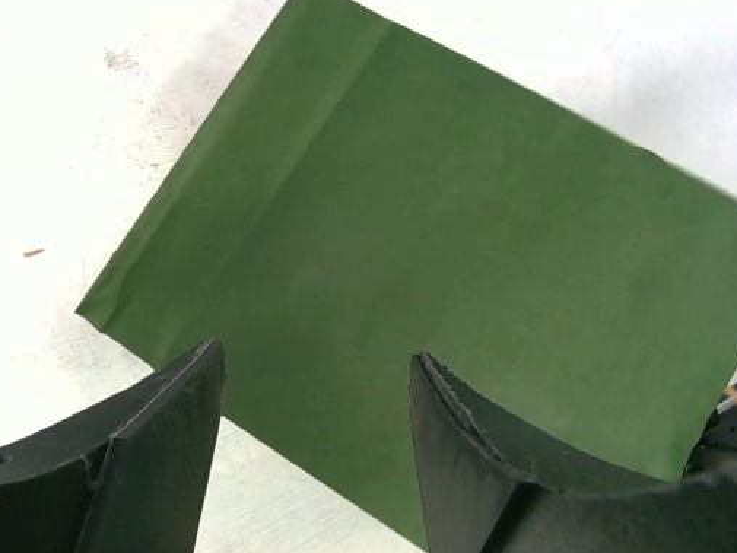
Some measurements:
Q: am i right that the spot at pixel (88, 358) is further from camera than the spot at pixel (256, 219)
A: Yes
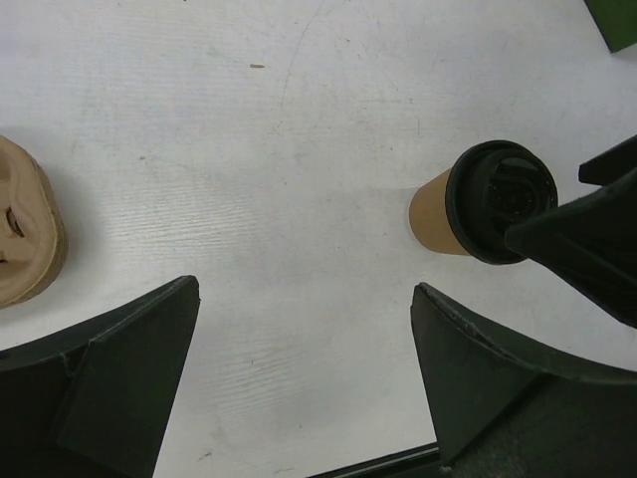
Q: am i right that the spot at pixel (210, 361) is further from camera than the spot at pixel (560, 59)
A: No
